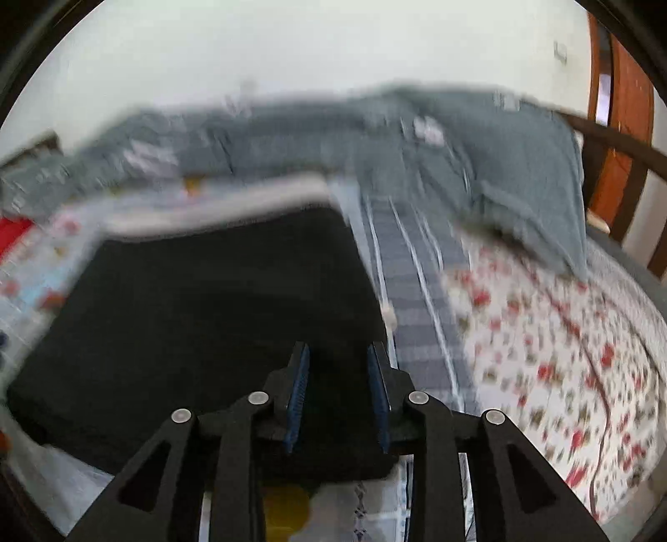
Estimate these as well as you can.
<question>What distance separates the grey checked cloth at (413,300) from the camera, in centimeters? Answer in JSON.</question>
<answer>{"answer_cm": 22.4}</answer>
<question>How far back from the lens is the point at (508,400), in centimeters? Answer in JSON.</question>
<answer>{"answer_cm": 14.5}</answer>
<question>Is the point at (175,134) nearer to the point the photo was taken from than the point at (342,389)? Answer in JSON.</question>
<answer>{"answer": false}</answer>
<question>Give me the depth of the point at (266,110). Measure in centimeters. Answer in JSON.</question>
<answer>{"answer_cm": 36.6}</answer>
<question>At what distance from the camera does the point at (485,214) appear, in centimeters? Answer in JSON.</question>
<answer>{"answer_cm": 34.9}</answer>
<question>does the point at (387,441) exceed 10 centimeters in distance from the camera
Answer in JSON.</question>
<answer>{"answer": false}</answer>
